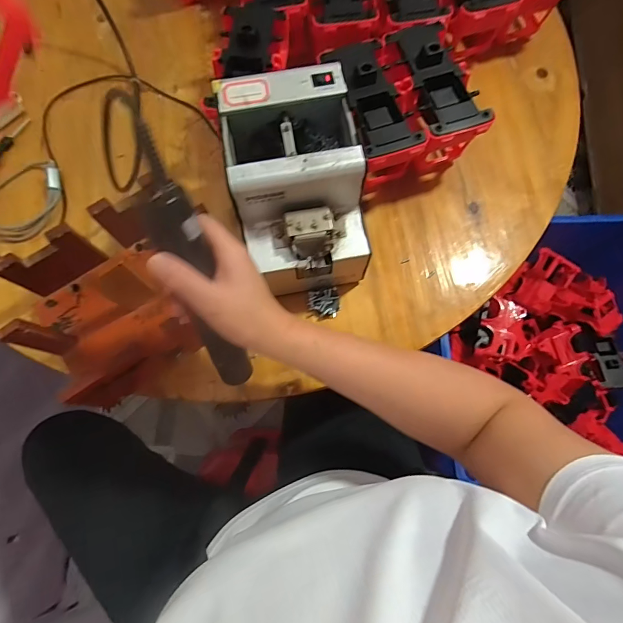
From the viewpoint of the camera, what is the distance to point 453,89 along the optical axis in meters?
0.441

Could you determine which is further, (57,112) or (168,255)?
(57,112)

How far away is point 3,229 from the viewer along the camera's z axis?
1.592ft

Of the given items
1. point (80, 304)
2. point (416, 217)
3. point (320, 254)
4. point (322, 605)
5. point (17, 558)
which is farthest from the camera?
point (17, 558)

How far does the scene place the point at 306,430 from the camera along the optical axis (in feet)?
1.812

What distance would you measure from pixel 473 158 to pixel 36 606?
133.1 cm

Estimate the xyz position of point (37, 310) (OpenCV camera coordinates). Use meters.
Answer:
(-0.316, -0.001, 0.449)

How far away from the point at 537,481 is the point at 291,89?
1.238ft

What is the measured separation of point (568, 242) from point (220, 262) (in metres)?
1.093

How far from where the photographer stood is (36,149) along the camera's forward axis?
519 millimetres

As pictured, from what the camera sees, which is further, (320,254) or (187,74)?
(187,74)

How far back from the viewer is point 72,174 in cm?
50.5

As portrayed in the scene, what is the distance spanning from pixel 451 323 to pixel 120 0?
0.674 m

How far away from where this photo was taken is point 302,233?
0.369 m

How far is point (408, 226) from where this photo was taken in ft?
1.601

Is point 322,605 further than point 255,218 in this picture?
No

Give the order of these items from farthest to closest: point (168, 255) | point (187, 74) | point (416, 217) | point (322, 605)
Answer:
point (187, 74) → point (416, 217) → point (168, 255) → point (322, 605)

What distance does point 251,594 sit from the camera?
21.5 centimetres

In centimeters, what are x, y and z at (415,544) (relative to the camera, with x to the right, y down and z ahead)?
(5.9, 13.3, 22.2)

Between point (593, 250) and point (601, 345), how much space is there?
24.3 centimetres

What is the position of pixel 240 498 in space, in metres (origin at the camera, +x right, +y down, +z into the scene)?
(-0.096, 0.251, 0.523)

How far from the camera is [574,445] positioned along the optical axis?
11.29 inches

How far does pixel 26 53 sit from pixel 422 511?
75.9 centimetres
